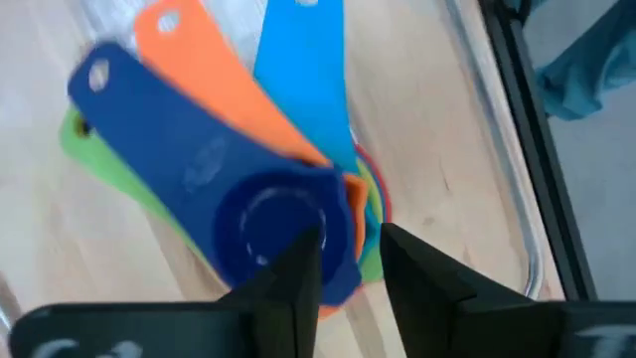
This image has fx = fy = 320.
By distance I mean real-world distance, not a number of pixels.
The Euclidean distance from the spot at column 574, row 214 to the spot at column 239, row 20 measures 245 millimetres.
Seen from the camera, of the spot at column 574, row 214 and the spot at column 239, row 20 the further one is the spot at column 574, row 214.
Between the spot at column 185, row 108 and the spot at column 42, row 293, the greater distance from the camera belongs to the spot at column 42, row 293.
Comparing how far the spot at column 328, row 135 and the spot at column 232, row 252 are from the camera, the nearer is the spot at column 232, row 252.
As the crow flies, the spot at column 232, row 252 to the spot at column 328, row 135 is 81 millimetres.
